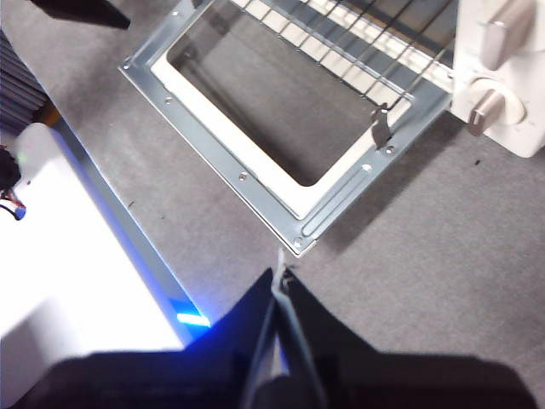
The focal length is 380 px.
What's farther from the viewpoint: the spot at pixel 484,307 or the spot at pixel 337,328?
Answer: the spot at pixel 484,307
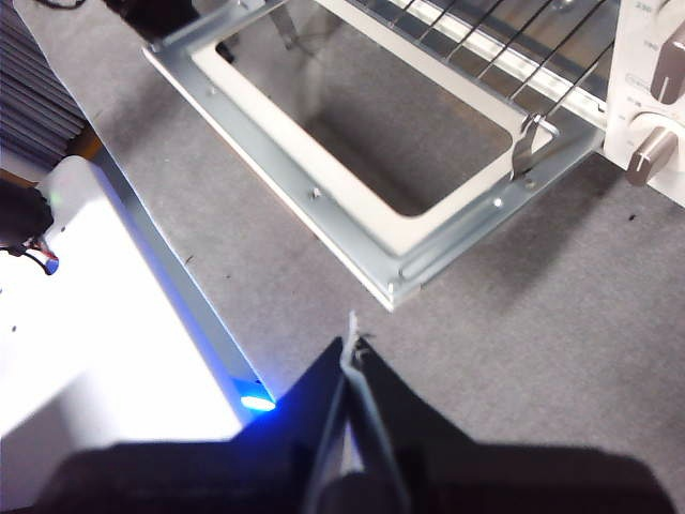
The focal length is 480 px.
What's farther from the viewpoint: the spot at pixel 157,495 or the spot at pixel 487,266?
Answer: the spot at pixel 487,266
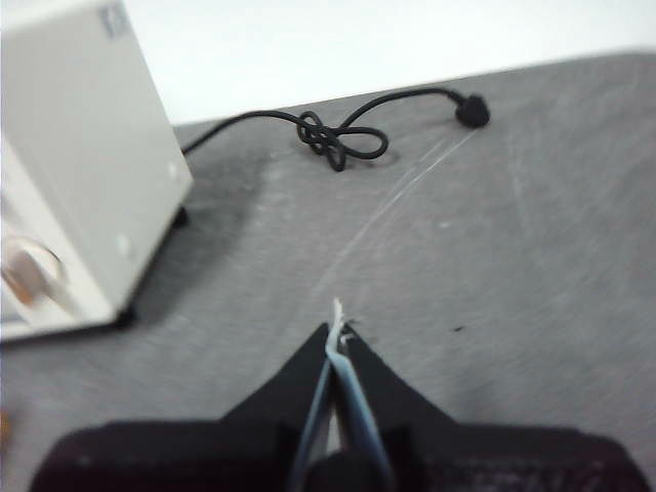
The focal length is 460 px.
What's farther from the viewpoint: the spot at pixel 255,162 or the spot at pixel 38,90?
Answer: the spot at pixel 255,162
